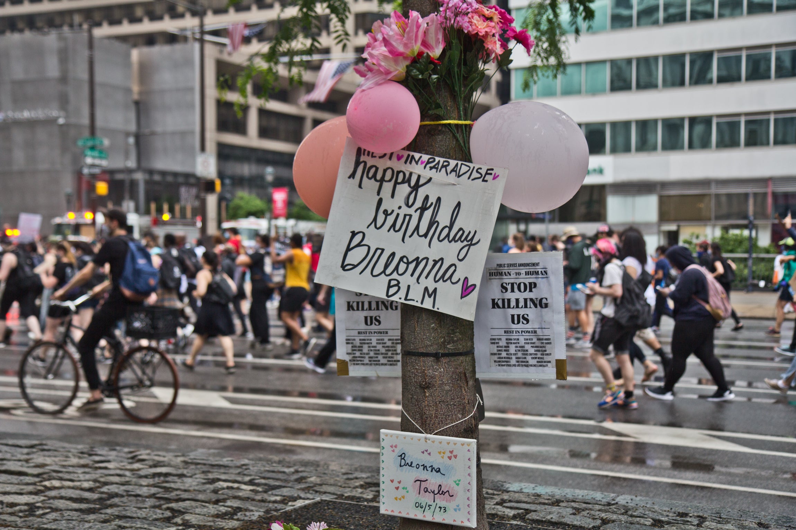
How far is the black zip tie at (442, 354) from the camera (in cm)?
321.5
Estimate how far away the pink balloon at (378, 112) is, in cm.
311.3
